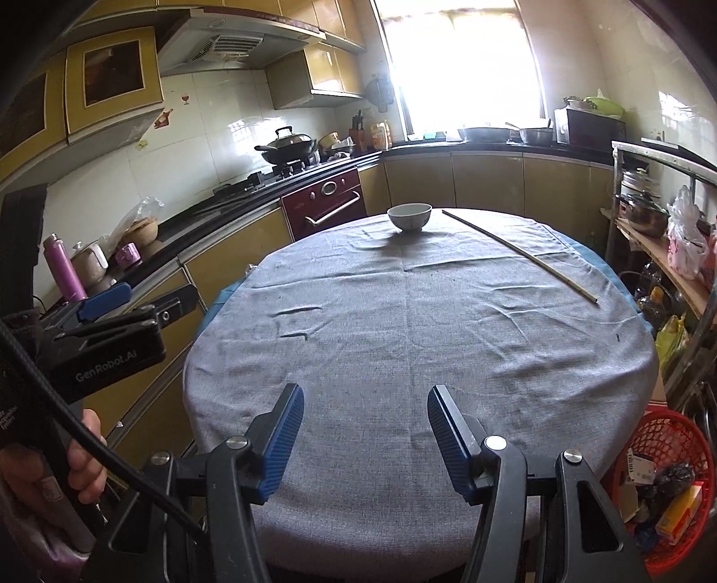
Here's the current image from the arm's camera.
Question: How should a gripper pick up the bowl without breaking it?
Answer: Grip it gently by the rim with light, even pressure and keep it level while lifting.

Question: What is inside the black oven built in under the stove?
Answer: The oven under the stove is dark red, not black, and its contents can't be seen.

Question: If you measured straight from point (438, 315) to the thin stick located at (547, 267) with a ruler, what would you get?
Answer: about 25.8 centimetres

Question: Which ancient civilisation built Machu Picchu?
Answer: The Inca

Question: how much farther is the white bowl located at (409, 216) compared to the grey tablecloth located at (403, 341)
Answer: about 26.6 centimetres

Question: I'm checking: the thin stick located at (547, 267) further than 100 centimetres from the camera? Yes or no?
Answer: no

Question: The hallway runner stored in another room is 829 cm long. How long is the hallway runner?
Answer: 829 cm

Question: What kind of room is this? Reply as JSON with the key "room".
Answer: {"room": "kitchen"}

